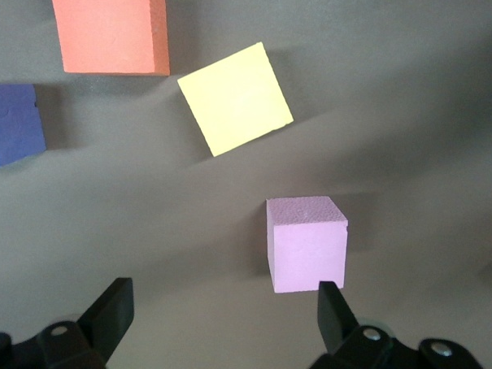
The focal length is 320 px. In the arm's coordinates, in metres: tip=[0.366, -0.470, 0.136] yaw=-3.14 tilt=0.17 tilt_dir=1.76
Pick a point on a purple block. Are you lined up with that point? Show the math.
Purple block: at (306, 228)
Where the gripper would land: (229, 203)
Error right in the image ~ 0.062 m
Error up in the image ~ -0.003 m
Image right, in the arm's axes = (cos(yaw), sin(yaw)) = (cos(-3.14), sin(-3.14)) = (-1.000, -0.002)
Image up, in the arm's axes = (-sin(yaw), cos(yaw)) = (0.002, -1.000)
Move = error right * image right + error up * image up = 0.062 * (-1.000, -0.002) + (-0.003) * (0.002, -1.000) = (-0.062, 0.003) m
Target = tip + move = (0.366, -0.470) + (-0.062, 0.003) = (0.304, -0.467) m
Distance to move = sqrt((-0.062)**2 + 0.003**2) = 0.062 m
Lined up (within 0.02 m)? 0.062 >= 0.02, so no
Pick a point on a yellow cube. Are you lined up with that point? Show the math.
Yellow cube: at (235, 97)
Where the gripper would land: (229, 203)
Error right in the image ~ 0.007 m
Error up in the image ~ 0.100 m
Image right, in the arm's axes = (cos(yaw), sin(yaw)) = (cos(-3.14), sin(-3.14)) = (-1.000, -0.002)
Image up, in the arm's axes = (-sin(yaw), cos(yaw)) = (0.002, -1.000)
Move = error right * image right + error up * image up = 0.007 * (-1.000, -0.002) + 0.100 * (0.002, -1.000) = (-0.007, -0.100) m
Target = tip + move = (0.366, -0.470) + (-0.007, -0.100) = (0.359, -0.570) m
Distance to move = sqrt((-0.007)**2 + (-0.100)**2) = 0.100 m
Lined up (within 0.02 m)? 0.100 >= 0.02, so no
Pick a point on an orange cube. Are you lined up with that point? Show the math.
Orange cube: at (111, 19)
Where the gripper would land: (229, 203)
Error right in the image ~ -0.073 m
Error up in the image ~ 0.151 m
Image right, in the arm's axes = (cos(yaw), sin(yaw)) = (cos(-3.14), sin(-3.14)) = (-1.000, -0.002)
Image up, in the arm's axes = (-sin(yaw), cos(yaw)) = (0.002, -1.000)
Move = error right * image right + error up * image up = -0.073 * (-1.000, -0.002) + 0.151 * (0.002, -1.000) = (0.073, -0.151) m
Target = tip + move = (0.366, -0.470) + (0.073, -0.151) = (0.439, -0.621) m
Distance to move = sqrt(0.073**2 + (-0.151)**2) = 0.168 m
Lined up (within 0.02 m)? 0.168 >= 0.02, so no
